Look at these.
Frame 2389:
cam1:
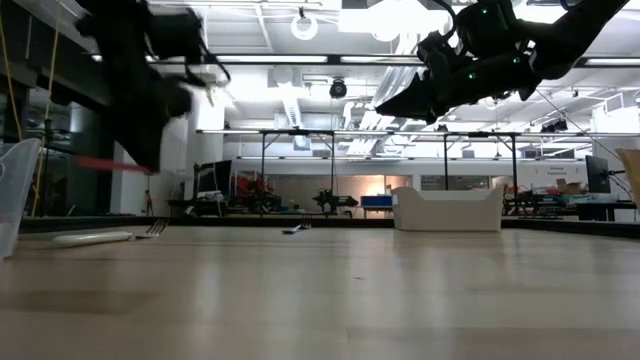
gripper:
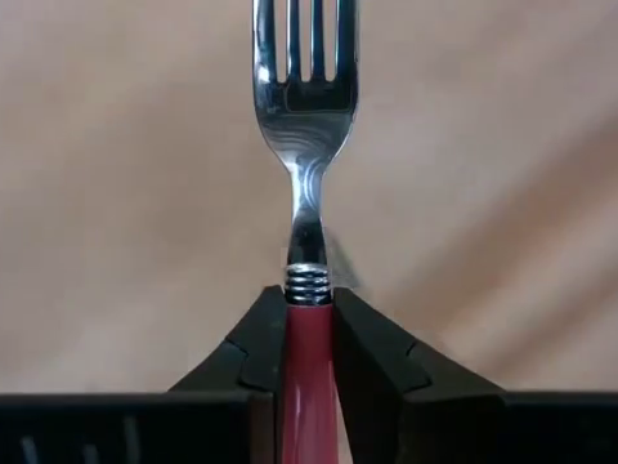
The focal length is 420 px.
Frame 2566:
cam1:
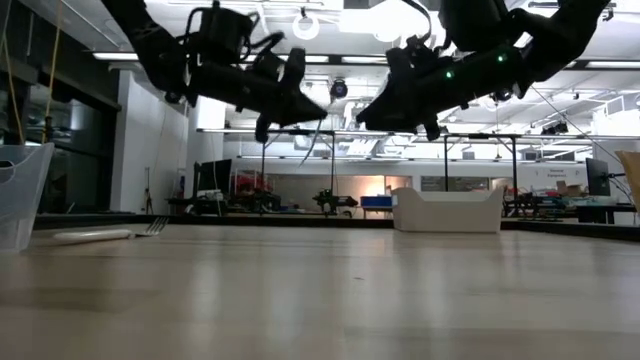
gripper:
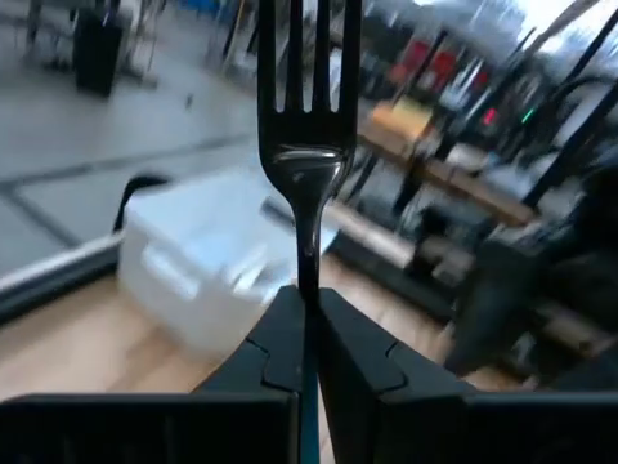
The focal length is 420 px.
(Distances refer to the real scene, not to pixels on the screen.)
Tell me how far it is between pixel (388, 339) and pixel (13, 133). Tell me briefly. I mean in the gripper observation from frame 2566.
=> 264.8 cm
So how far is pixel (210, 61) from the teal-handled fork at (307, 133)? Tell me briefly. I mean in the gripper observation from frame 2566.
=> That's roughly 576.0 cm.
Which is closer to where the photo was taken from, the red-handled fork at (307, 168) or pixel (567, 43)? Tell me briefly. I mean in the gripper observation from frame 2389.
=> The red-handled fork at (307, 168) is the nearer one.
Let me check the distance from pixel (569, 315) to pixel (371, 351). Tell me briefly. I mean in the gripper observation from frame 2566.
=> The distance is about 17.8 cm.
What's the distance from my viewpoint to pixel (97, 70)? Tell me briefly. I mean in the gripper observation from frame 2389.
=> Roughly 17.0 cm.
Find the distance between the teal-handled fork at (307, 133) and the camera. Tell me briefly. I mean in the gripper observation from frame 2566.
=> Around 10.0 cm.
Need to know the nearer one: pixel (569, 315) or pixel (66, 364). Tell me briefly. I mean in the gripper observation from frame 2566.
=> Pixel (569, 315) is the nearer one.
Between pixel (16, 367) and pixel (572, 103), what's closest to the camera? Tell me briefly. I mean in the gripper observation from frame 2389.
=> Pixel (16, 367), it seems.
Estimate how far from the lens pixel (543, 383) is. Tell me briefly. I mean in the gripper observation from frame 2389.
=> Maybe 22.5 cm.
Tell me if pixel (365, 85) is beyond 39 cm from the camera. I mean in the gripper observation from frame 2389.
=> nope
